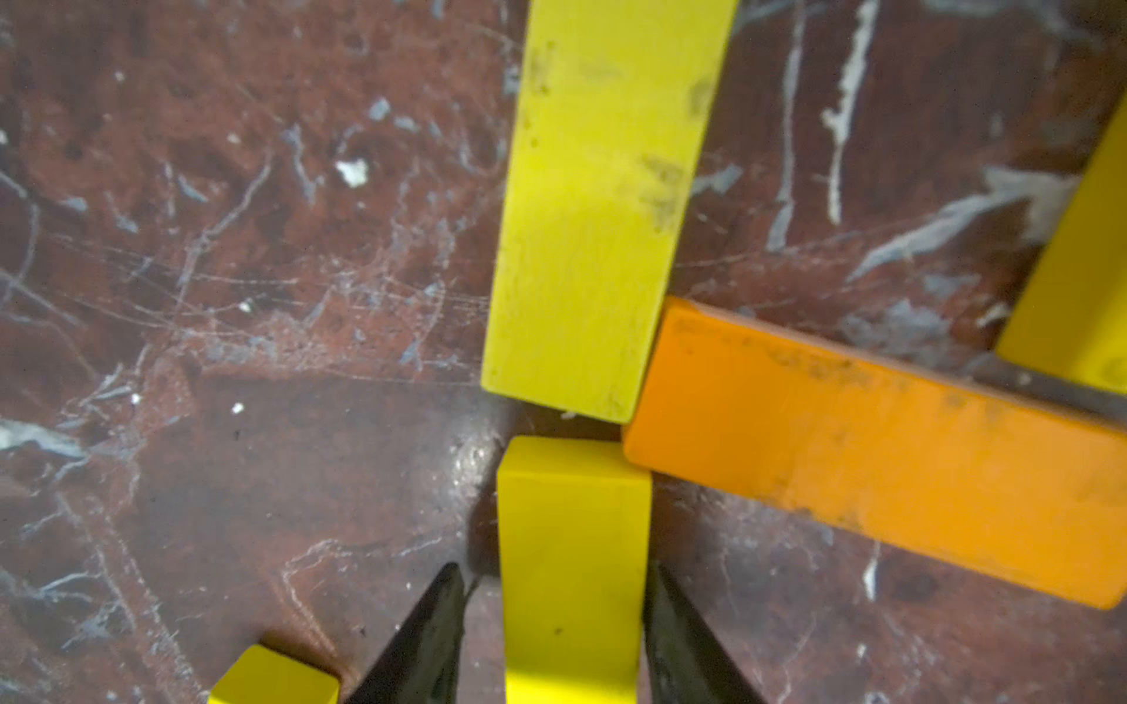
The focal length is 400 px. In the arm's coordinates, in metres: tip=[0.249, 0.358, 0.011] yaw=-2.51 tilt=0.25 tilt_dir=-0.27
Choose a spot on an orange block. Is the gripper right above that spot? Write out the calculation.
Orange block: at (884, 451)
Going straight down, the gripper lands at: (552, 580)
Gap right in the picture ≈ 0.058 m
Gap up in the picture ≈ 0.042 m
Picture right, in the arm's axes = (cos(yaw), sin(yaw)) = (cos(-2.51), sin(-2.51)) = (-0.807, -0.590)
Picture up, in the arm's axes = (-sin(yaw), cos(yaw)) = (0.590, -0.807)
Move = gap right · picture right + gap up · picture up = 0.058 · (-0.807, -0.590) + 0.042 · (0.590, -0.807) = (-0.022, -0.068) m
Goal = tip + move = (0.249, 0.358) + (-0.022, -0.068) = (0.227, 0.290) m
Distance to move = √((-0.022)² + (-0.068)²) = 0.071 m
Lined up (within 0.02 m)? 0.071 ≥ 0.02, so no
